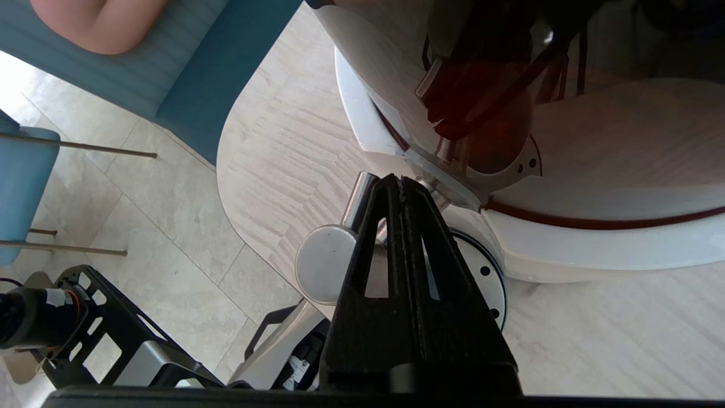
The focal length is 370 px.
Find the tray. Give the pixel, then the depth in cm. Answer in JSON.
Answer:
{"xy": [487, 277], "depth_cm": 30.1}

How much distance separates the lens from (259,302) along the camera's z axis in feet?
4.366

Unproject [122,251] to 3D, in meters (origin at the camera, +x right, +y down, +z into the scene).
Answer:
(-1.115, 0.220, 1.685)

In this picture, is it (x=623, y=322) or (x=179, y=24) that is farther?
(x=179, y=24)

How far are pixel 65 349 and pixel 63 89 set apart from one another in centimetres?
226.6

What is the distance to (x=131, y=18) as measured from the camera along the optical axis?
2.810 ft

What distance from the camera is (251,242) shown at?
0.453 m

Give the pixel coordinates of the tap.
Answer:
(323, 264)

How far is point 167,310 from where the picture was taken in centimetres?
150.5

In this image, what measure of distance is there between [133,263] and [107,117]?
84.6cm

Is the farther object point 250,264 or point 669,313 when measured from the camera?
point 250,264

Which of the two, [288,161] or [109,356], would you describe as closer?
[288,161]

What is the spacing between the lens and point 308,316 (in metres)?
0.982

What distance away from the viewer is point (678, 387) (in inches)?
11.13

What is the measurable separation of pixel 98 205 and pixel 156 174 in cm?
41.2

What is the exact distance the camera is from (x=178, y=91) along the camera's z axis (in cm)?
104.2

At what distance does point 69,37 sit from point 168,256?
97.7 cm

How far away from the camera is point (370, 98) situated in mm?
152

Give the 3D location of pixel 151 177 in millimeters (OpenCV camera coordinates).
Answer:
(-992, -126, 1708)
